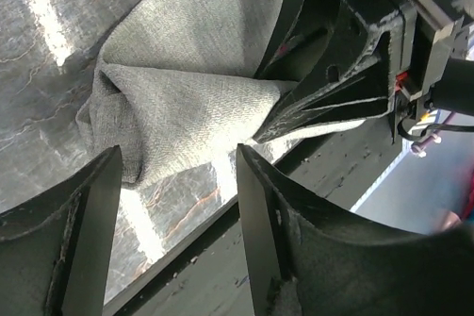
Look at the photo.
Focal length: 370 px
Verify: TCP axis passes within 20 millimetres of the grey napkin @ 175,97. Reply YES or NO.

YES.

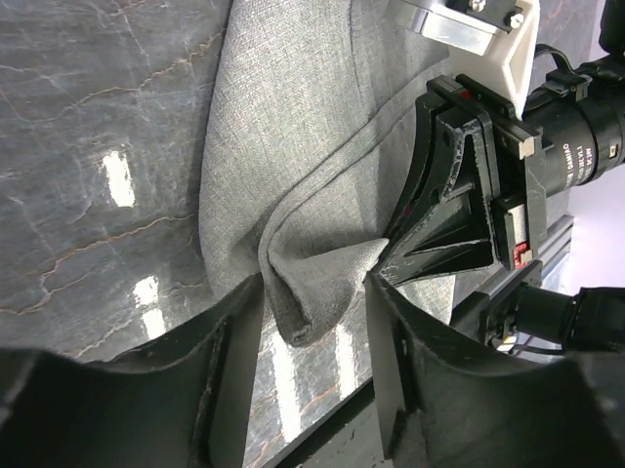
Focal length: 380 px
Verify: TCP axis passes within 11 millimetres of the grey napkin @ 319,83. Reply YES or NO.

NO.

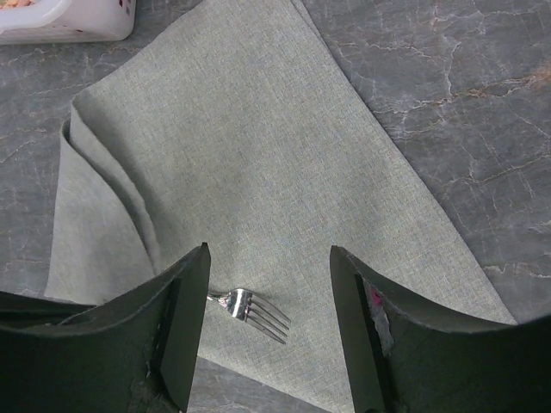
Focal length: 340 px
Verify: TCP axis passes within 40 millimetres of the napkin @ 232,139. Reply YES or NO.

NO.

